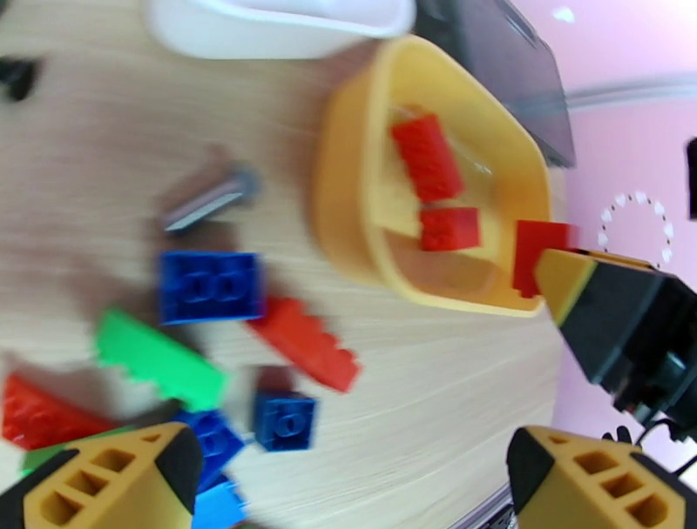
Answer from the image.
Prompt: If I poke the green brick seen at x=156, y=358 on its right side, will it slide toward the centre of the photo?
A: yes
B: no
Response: B

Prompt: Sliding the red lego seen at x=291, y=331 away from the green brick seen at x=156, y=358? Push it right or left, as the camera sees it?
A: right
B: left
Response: A

